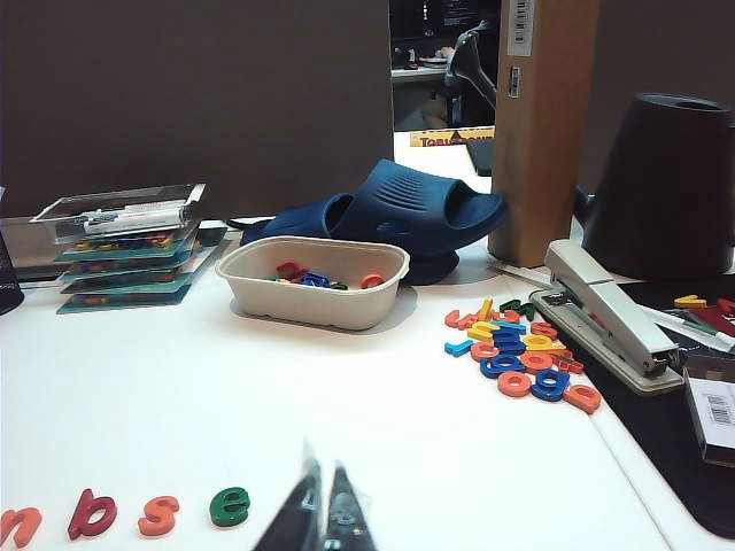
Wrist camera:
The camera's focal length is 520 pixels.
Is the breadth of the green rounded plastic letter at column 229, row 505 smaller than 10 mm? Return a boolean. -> False
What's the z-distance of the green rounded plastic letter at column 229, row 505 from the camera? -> 12.0 in.
